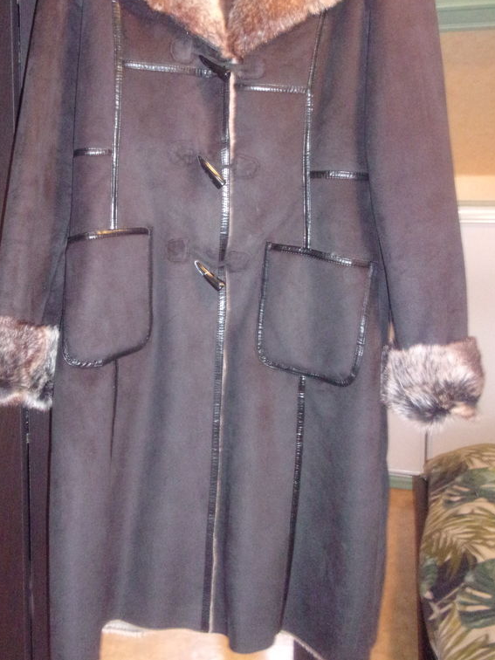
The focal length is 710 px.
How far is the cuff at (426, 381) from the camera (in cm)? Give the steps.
Edge pixels: (381, 381), (485, 381)
True size ≈ 14.2 cm
Size in the image = 485 − 381 = 104 px
Depth = focal length × true size / size in the image = 710 × 14.2 / 104 = 96.9 cm
